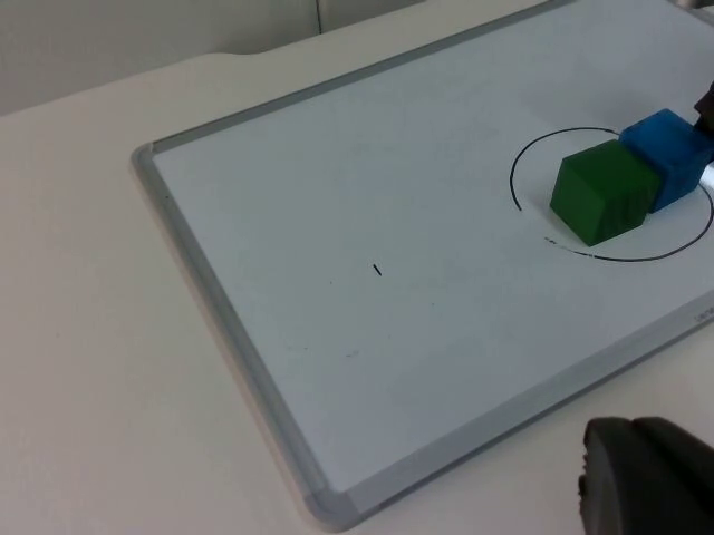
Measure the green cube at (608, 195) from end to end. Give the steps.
Actual span ≈ 7.5 cm
Endpoints: (569, 156), (638, 225)
Span in the image = √((638 − 569)² + (225 − 156)²) = 98 px
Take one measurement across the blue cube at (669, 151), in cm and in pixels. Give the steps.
Actual span ≈ 6.6 cm
Endpoints: (651, 116), (690, 192)
Span in the image = √((690 − 651)² + (192 − 116)²) = 85 px
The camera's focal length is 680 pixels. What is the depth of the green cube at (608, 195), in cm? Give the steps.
Distance from the camera = focal length × actual span / span in the image = 680 × 7.5 / 98 = 52.0 cm
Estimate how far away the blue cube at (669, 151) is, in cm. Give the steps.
Distance from the camera = focal length × actual span / span in the image = 680 × 6.6 / 85 = 52.8 cm
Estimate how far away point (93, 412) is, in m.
0.44
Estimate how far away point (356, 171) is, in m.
0.58
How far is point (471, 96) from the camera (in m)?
0.64
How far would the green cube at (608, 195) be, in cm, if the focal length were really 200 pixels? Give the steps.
Distance from the camera = focal length × actual span / span in the image = 200 × 7.5 / 98 = 15.3 cm
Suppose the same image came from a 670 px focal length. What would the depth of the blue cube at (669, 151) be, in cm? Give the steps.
Distance from the camera = focal length × actual span / span in the image = 670 × 6.6 / 85 = 52.0 cm
